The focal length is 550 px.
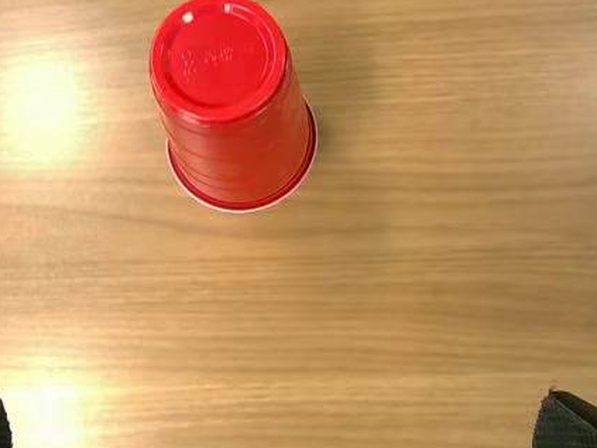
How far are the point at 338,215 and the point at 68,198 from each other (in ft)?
0.565

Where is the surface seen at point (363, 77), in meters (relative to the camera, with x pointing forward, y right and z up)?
(0.360, 0.042, 0.096)

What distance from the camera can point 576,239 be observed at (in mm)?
344

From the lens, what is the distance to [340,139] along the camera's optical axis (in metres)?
0.353

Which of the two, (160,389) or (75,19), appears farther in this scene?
(75,19)

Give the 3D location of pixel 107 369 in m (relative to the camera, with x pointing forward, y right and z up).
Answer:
(0.326, -0.115, -0.088)

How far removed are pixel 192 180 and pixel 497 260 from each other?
191 millimetres

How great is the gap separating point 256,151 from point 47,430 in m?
0.211

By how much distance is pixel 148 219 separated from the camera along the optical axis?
0.342 meters

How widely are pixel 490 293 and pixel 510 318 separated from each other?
19 mm

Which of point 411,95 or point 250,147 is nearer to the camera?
point 250,147

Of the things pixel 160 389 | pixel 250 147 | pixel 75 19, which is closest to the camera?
pixel 250 147

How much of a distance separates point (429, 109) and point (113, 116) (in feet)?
0.675

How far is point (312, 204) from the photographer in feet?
1.133

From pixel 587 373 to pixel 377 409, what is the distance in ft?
0.413

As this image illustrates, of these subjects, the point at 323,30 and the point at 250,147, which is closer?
the point at 250,147

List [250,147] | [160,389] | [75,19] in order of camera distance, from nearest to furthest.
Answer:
[250,147], [160,389], [75,19]

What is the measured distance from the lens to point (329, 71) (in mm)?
361

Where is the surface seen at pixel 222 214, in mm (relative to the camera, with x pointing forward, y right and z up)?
(343, -48, 6)

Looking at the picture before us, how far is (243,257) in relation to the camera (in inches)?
13.35

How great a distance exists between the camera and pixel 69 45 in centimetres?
36.2

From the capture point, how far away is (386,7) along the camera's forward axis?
369 mm

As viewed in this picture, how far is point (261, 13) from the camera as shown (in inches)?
9.59
